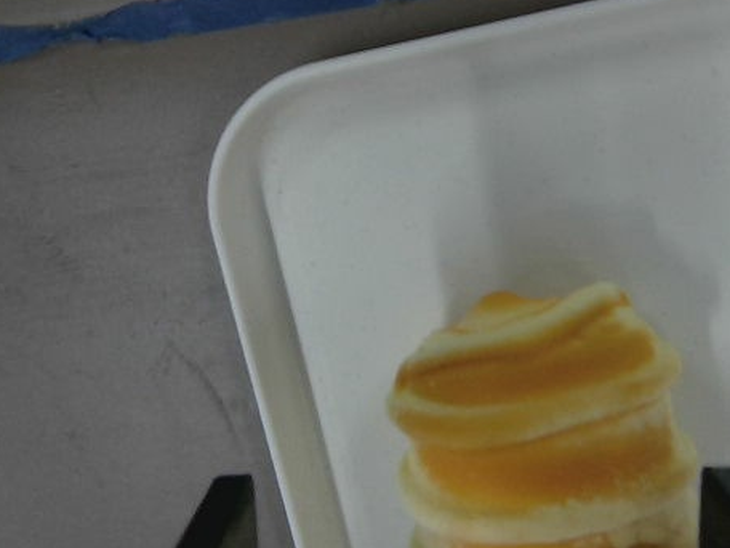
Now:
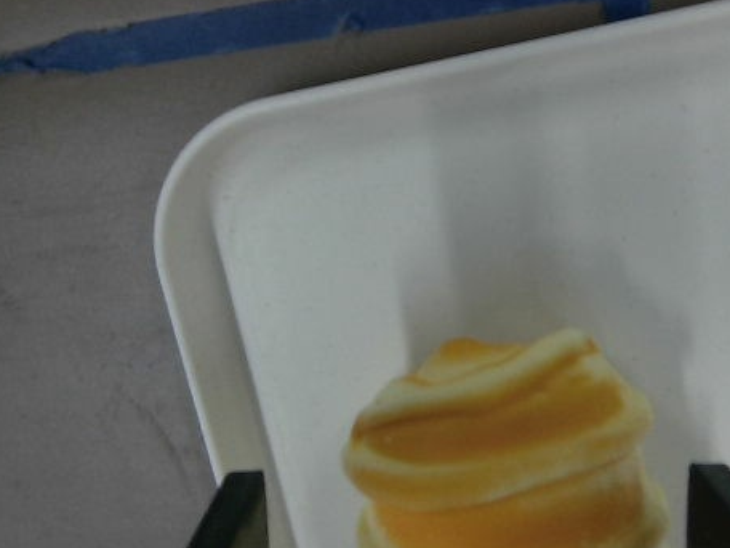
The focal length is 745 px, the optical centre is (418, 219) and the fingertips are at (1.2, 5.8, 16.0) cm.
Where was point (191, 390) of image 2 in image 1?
[242, 345]
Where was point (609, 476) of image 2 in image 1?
[640, 419]
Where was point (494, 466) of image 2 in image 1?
[532, 408]
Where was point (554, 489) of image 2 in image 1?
[589, 429]
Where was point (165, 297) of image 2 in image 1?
[218, 256]
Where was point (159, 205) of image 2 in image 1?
[212, 169]
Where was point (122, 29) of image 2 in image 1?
out of view
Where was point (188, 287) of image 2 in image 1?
[238, 247]
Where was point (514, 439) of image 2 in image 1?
[552, 383]
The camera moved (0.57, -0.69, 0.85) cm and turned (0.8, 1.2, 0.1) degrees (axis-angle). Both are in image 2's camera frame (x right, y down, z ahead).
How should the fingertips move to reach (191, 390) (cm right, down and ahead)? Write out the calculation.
In image 1: (242, 345)
Lens distortion: small
Corrected for the turn = (242, 345) rotated by (-0.8, -1.2, -0.1) degrees = (225, 357)
Shift in x = 225 - 191 = 34 px
Pixels from centre = 225 - 418 = -193 px
Depth = (focal length * move right - pixels from centre * move ahead) / shift = (745 * 0.57 - (-193) * 0.85) / 34 = (424.65 - (-164.05)) / 34 = 588.7 / 34 = 17.3 cm
Right of the camera = (x - centre x) * depth / focal length = (191 - 418) * 17.3 / 745 = -5.3 cm
Down from the camera = (y - centre y) * depth / focal length = (390 - 219) * 17.3 / 745 = 4.0 cm
From the fingertips = (right, down, depth) - fingertips = (-5.3, 4.0, 17.3) - (1.2, 5.8, 16.0) = (-6.5, -1.8, 1.3) cm
Would the fingertips close on that exact spot? no
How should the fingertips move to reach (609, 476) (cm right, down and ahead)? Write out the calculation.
In image 1: (640, 419)
Lens distortion: small
Corrected for the turn = (640, 419) rotated by (-0.8, -1.2, -0.1) degrees = (624, 429)
Shift in y = 429 - 476 = -47 px
Pixels from centre = 429 - 219 = 210 px
Depth = (focal length * move down - pixels from centre * move ahead) / shift = (745 * (-0.69) - 210 * 0.85) / (-47) = (-514.05 - 178.5) / (-47) = -692.55 / (-47) = 14.7 cm
Right of the camera = (x - centre x) * depth / focal length = (609 - 418) * 14.7 / 745 = 3.8 cm
Down from the camera = (y - centre y) * depth / focal length = (476 - 219) * 14.7 / 745 = 5.1 cm
From the fingertips = (right, down, depth) - fingertips = (3.8, 5.1, 14.7) - (1.2, 5.8, 16.0) = (2.6, -0.7, -1.3) cm
Would the fingertips close on that exact spot? maybe
